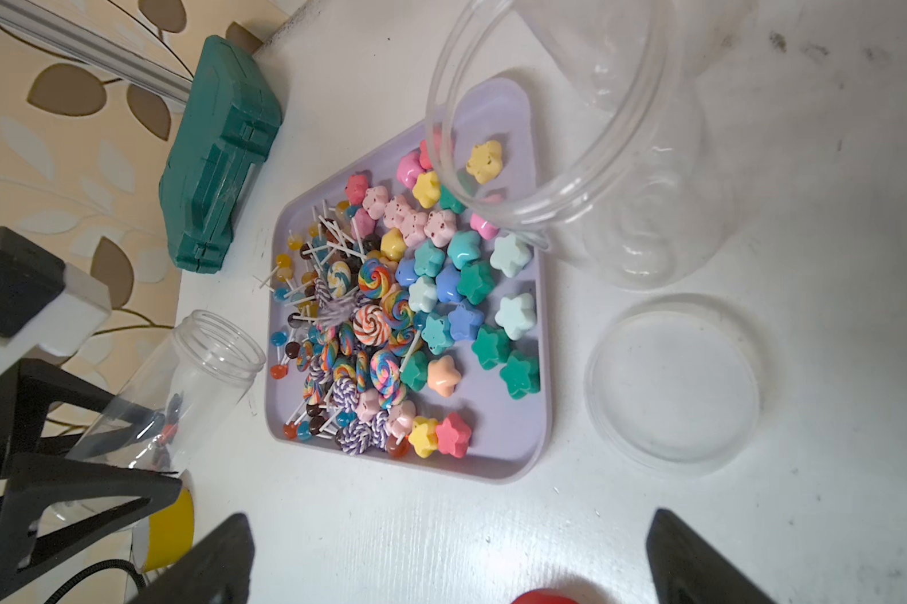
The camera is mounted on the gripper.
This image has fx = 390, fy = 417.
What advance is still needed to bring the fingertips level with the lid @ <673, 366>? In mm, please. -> 79 mm
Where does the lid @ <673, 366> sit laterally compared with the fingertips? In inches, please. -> 3.9 in right
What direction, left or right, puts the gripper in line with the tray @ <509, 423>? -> right
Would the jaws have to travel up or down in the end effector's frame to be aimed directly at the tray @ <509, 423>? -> down
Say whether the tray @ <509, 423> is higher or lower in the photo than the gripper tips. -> higher
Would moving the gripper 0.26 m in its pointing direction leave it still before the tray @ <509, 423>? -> no
